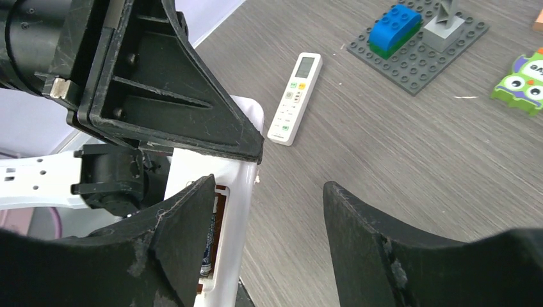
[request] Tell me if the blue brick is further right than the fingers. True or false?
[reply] True
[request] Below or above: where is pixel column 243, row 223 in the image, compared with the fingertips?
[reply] Below
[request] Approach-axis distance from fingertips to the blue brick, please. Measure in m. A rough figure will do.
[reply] 0.28
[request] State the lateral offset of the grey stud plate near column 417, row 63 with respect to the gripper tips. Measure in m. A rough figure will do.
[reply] right: 0.20
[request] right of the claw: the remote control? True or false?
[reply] True
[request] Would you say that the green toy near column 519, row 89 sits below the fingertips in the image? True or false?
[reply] False
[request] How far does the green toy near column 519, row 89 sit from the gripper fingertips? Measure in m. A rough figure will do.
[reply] 0.33
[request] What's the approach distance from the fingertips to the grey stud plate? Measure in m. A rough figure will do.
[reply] 0.25
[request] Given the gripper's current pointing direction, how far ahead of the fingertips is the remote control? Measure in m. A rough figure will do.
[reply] 0.23
